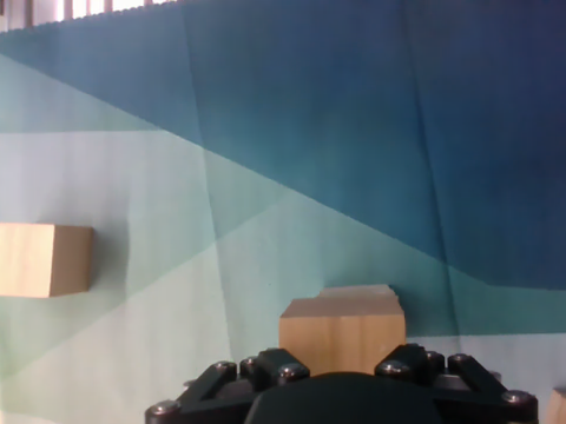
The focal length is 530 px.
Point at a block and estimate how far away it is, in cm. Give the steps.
Pixel: (37, 253)
Edge pixels: (34, 297), (38, 224)
Span in pixels = sqrt((38 - 34)**2 + (297 - 224)**2) = 73 px
Actual span ~ 5.9 cm
Depth = focal length * actual span / span in pixels = 530 * 5.9 / 73 = 42.8 cm
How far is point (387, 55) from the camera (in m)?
0.50
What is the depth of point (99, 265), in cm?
49.4
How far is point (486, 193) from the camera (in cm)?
48.2
